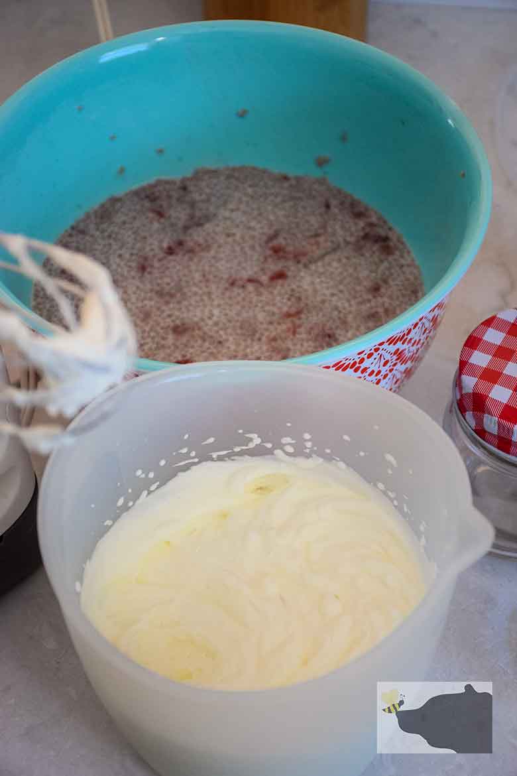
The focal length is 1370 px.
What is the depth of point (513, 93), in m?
0.89
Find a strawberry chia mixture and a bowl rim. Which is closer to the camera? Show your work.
Strawberry chia mixture: pixel (246, 263), depth ≈ 74.0 cm
Bowl rim: pixel (301, 687), depth ≈ 45.8 cm
Compare the depths: 45.8 < 74.0
Closer to the camera: bowl rim
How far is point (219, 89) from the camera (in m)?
0.75
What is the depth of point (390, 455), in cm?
54.9
